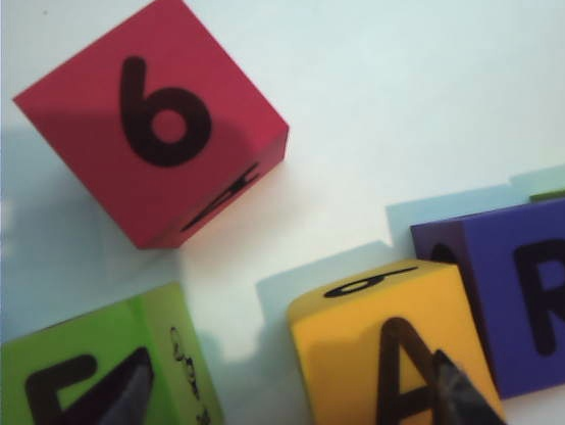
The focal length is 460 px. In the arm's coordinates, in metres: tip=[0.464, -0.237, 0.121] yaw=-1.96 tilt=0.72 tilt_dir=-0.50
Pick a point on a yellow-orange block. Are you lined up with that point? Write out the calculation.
Yellow-orange block: pixel (337, 320)
Where the gripper would land if lowered straight down: (288, 349)
Gap right in the image ~ 0.012 m
Gap up in the image ~ 0.007 m
Image right, in the arm's axes = (cos(yaw), sin(yaw)) = (cos(-1.96), sin(-1.96)) = (-0.379, -0.925)
Image up, in the arm's axes = (-sin(yaw), cos(yaw)) = (0.925, -0.379)
Move = gap right * image right + gap up * image up = 0.012 * (-0.379, -0.925) + 0.007 * (0.925, -0.379) = (0.002, -0.014) m
Goal = tip + move = (0.464, -0.237) + (0.002, -0.014) = (0.466, -0.251) m
Distance to move = sqrt(0.002**2 + (-0.014)**2) = 0.014 m
Lined up (within 0.02 m)? 0.014 < 0.02, so yes
